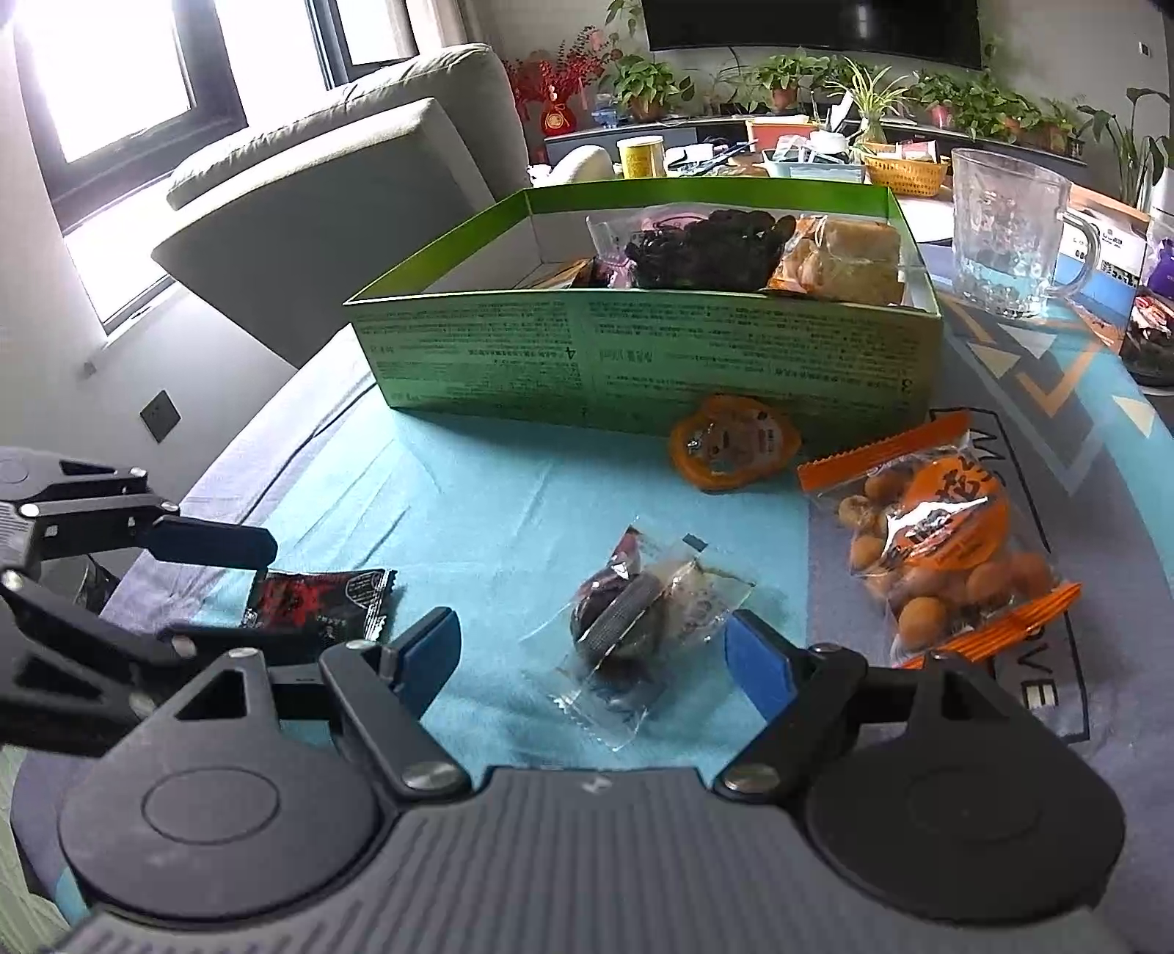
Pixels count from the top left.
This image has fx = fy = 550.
If the hand sits mid-frame, which side of it, left or right, has less room to spare because of the orange peanut bag @ (938, 543)? Right
Which side edge of the image, left or right, would the orange peanut bag @ (938, 543) reach if pushed sideways along the longest route out? Left
